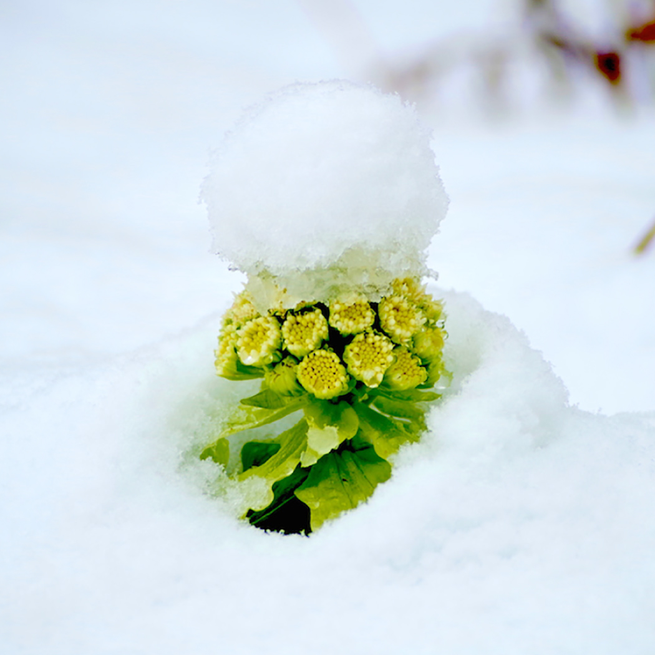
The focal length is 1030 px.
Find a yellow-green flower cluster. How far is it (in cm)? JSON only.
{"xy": [337, 342], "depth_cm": 23.2}
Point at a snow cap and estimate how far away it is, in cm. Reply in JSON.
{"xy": [325, 193], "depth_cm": 21.3}
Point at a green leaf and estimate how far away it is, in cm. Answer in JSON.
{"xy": [342, 481], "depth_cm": 23.5}
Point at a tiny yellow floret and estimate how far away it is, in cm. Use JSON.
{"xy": [368, 357], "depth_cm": 22.4}
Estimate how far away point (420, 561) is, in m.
0.202
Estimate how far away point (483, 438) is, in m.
0.216
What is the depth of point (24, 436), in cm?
25.0
